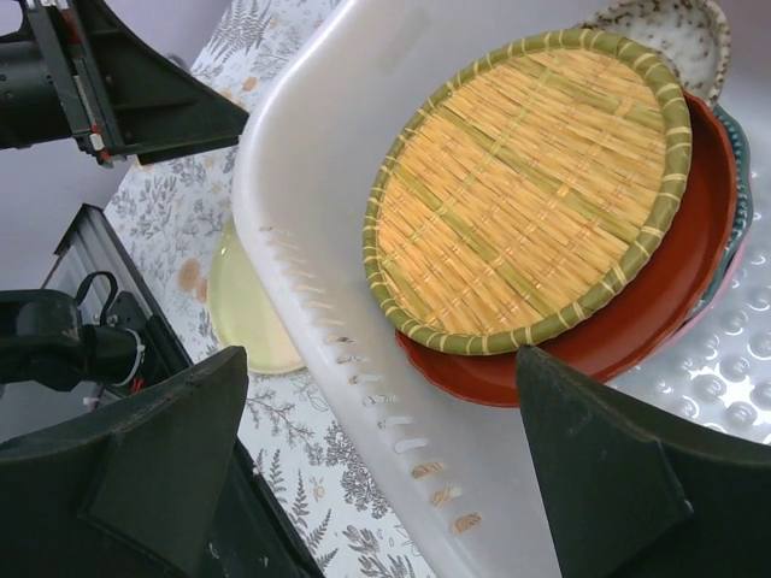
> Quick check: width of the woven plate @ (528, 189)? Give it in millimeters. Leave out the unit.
171
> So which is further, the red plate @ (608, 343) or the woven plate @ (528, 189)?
woven plate
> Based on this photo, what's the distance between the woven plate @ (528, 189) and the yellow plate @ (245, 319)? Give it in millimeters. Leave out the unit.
313
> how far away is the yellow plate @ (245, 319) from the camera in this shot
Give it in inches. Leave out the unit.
18.1
